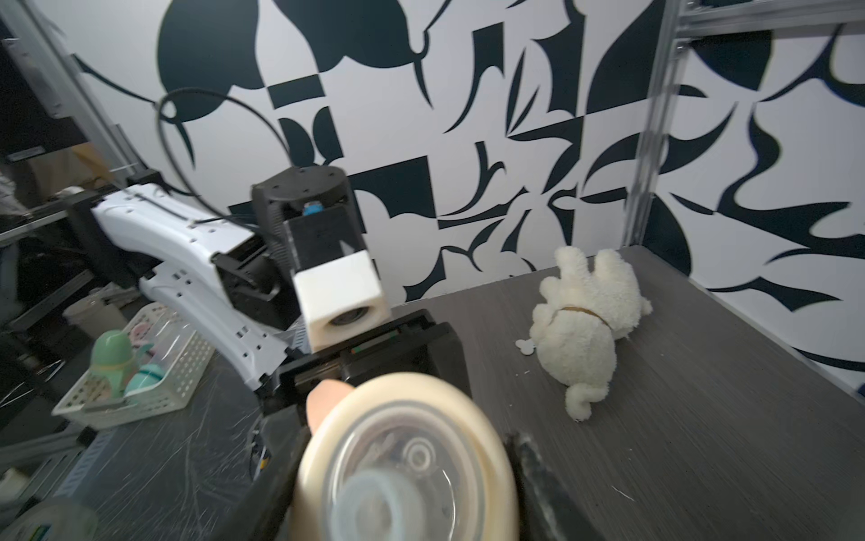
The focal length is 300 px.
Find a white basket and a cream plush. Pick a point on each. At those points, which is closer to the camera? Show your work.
White basket: at (166, 397), depth ~ 58.4 cm
Cream plush: at (593, 309), depth ~ 47.9 cm
Comparison: 47.9 < 58.4
Answer: cream plush
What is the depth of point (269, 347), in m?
0.417
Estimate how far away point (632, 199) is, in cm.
70.8
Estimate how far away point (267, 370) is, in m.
0.409
